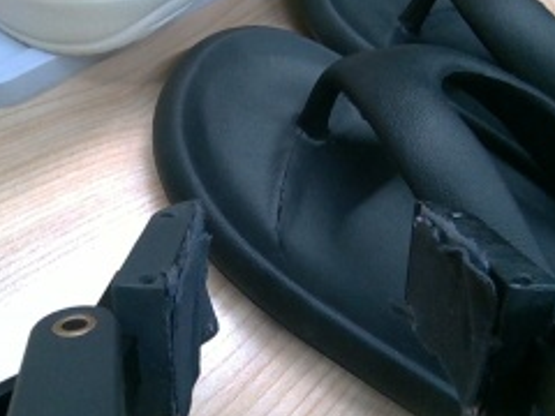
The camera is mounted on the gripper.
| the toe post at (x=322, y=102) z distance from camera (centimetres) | 18.6 |
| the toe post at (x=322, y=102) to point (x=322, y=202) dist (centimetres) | 3.6 |
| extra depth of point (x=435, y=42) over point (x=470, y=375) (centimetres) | 15.3 |
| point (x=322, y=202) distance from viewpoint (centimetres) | 18.4 |
